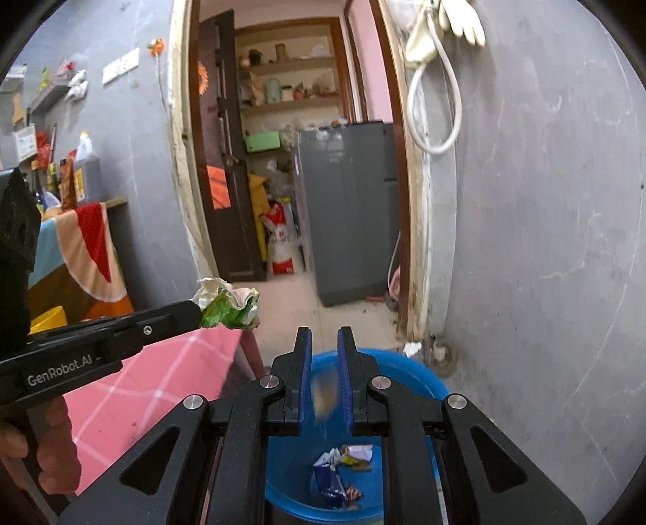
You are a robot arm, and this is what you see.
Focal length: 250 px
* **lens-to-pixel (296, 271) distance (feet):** 5.3
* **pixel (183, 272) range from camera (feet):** 2.3
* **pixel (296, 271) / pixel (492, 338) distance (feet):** 4.1
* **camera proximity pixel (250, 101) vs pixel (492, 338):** pixel (492, 338)
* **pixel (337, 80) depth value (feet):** 4.8
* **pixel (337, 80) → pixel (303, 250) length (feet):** 4.3
